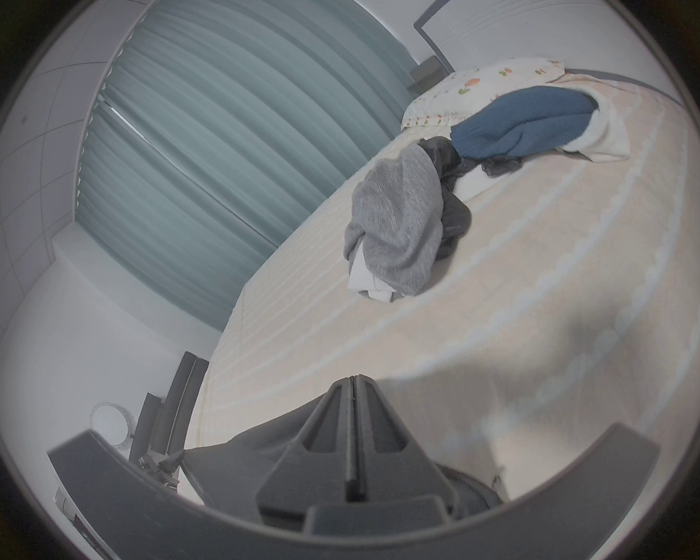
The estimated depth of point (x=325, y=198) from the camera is 1.32 m.
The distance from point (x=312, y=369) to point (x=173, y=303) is 2.63 m.
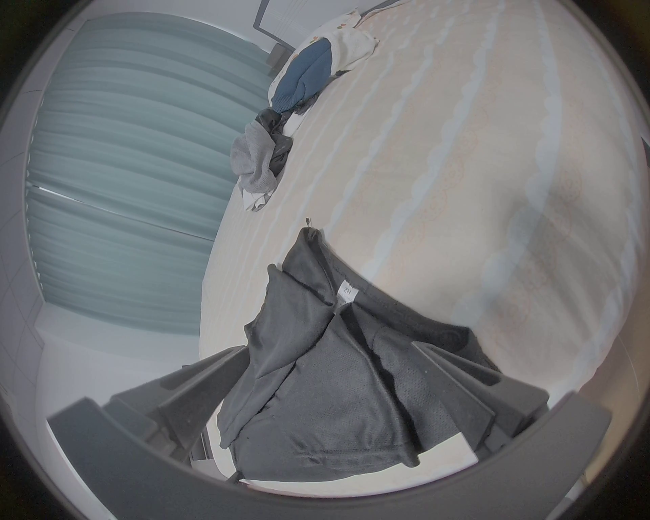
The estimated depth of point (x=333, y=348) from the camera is 0.14 m.
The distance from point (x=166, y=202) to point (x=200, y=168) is 0.44 m.
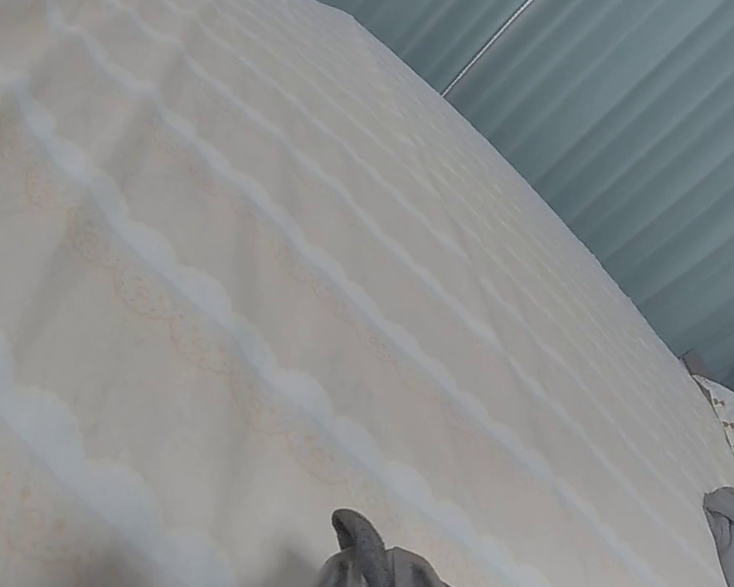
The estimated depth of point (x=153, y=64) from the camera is 0.25 m.
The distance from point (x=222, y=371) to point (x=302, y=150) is 0.20 m.
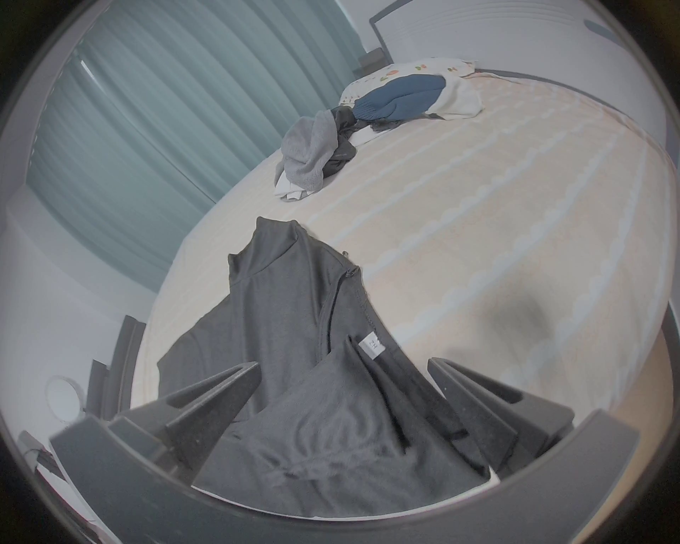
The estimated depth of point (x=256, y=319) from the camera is 0.24 m.
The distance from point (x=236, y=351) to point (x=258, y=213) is 0.37 m.
